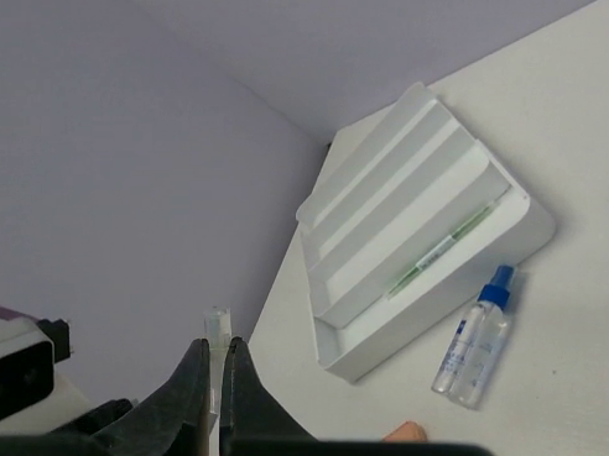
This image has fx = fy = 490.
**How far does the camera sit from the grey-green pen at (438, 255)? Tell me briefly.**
Maybe 52.0 centimeters.

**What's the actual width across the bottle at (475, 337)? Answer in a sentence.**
That'd be about 4.1 centimeters.

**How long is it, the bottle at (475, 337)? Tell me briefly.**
12.8 centimeters, roughly.

